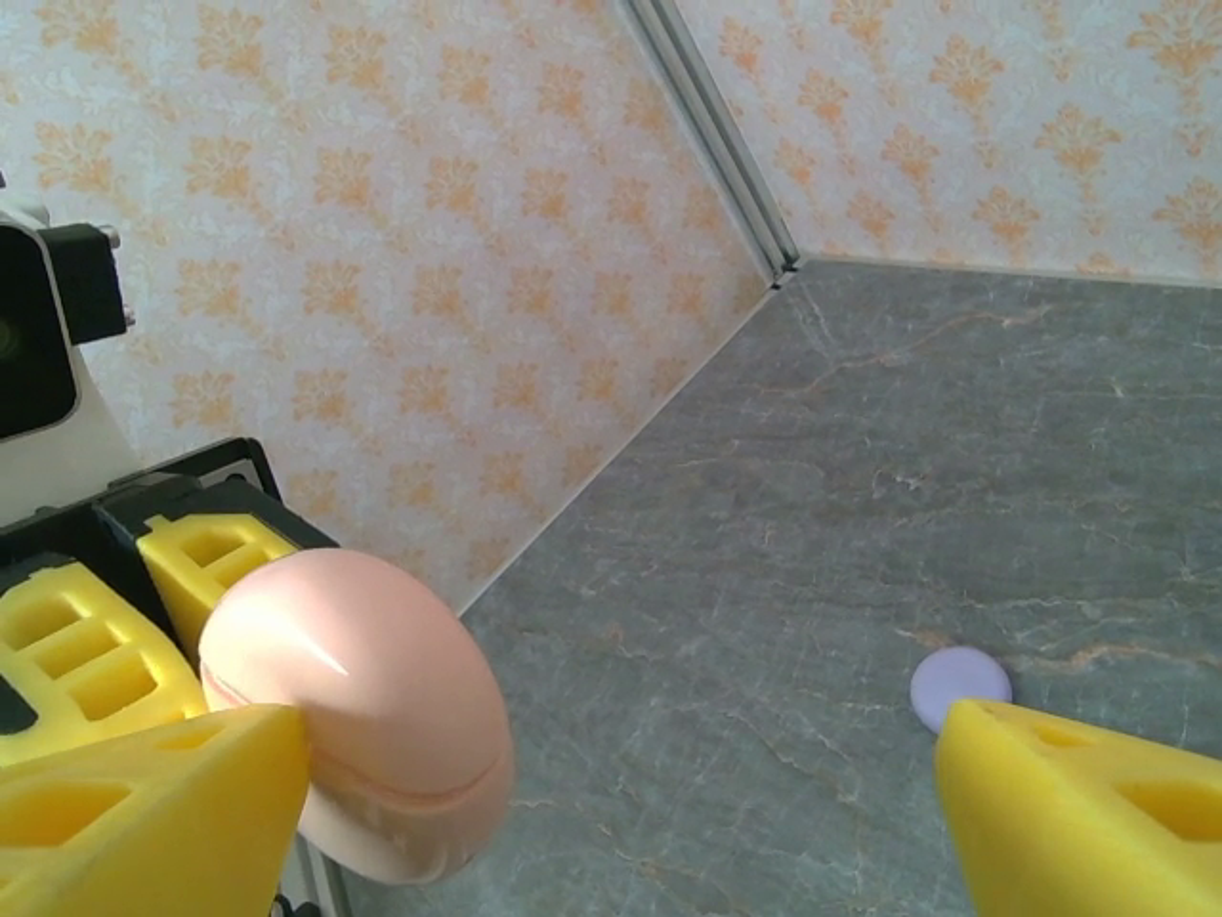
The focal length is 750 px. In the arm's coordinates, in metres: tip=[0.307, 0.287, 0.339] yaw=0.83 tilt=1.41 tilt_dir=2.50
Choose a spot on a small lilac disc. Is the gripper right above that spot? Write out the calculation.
Small lilac disc: pixel (957, 673)
Going straight down, the gripper lands: below the image
Offset right in the image ≈ 0.025 m
Offset up in the image ≈ 0.190 m
Image right, in the arm's axes = (cos(yaw), sin(yaw)) = (cos(0.83), sin(0.83)) = (0.675, 0.738)
Image up, in the arm's axes = (-sin(yaw), cos(yaw)) = (-0.738, 0.675)
Move = offset right × image right + offset up × image up = 0.025 × (0.675, 0.738) + 0.190 × (-0.738, 0.675) = (-0.123, 0.147) m
Target = tip + move = (0.307, 0.287) + (-0.123, 0.147) = (0.184, 0.434) m
Length of the move = √((-0.123)² + 0.147²) = 0.192 m
Lined up (within 0.02 m)? 0.192 ≥ 0.02, so no
